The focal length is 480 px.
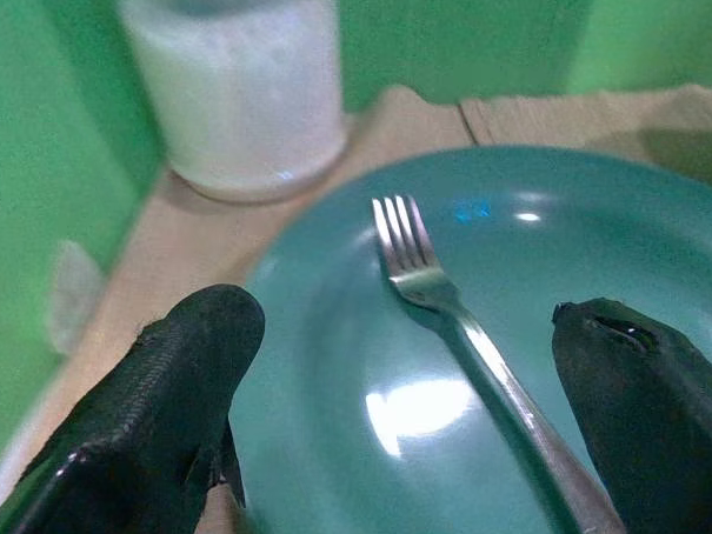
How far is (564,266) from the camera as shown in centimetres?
21.3

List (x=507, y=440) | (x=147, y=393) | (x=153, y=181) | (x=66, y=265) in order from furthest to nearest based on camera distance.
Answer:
(x=153, y=181), (x=66, y=265), (x=507, y=440), (x=147, y=393)

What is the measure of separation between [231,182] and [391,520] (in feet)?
0.598

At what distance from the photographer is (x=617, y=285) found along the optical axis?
0.205m

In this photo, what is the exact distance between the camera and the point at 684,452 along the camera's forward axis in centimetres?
6.3

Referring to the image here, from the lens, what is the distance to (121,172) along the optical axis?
0.244 m

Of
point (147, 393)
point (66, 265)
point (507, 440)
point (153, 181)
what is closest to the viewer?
point (147, 393)

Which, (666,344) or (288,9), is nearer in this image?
(666,344)

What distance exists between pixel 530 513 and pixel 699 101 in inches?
12.06

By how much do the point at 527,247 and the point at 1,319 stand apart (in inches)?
8.46

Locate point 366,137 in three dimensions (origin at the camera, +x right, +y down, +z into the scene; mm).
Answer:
(7, -80, 296)

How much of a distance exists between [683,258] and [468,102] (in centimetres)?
17.4

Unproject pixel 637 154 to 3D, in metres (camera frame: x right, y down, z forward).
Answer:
(0.165, -0.066, 0.278)

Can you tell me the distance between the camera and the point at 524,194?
0.747 feet

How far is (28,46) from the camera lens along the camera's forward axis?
0.194m

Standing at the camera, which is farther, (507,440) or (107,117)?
(107,117)

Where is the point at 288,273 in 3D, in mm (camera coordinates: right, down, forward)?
(-27, 3, 192)

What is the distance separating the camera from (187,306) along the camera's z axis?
0.087m

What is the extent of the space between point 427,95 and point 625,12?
0.135 metres

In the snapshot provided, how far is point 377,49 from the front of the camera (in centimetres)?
31.2

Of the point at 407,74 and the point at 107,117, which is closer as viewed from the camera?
the point at 107,117

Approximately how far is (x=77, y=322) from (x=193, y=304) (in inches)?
5.87

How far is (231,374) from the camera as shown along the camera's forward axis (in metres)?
0.087
